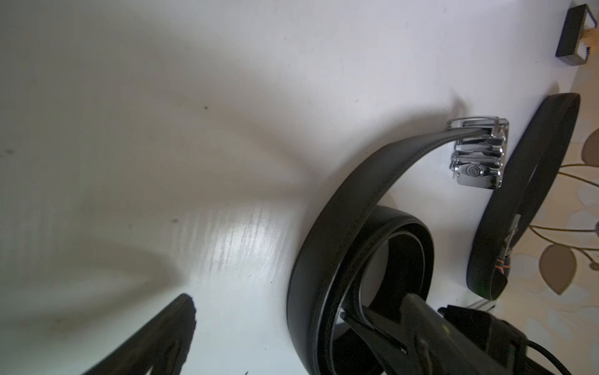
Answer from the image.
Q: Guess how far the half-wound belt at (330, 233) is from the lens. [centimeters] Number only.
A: 13.2
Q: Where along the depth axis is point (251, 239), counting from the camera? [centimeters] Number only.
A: 12.3
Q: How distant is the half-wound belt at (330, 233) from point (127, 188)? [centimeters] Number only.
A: 10.6
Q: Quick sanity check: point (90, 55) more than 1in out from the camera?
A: yep
